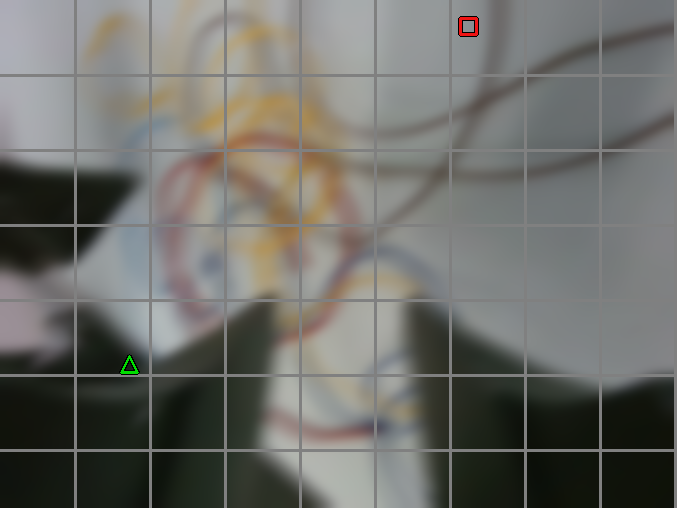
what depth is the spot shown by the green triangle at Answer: ~44.6 cm.
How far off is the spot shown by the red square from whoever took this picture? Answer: ~16.4 cm.
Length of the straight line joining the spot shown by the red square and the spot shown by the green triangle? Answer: ~45.1 cm.
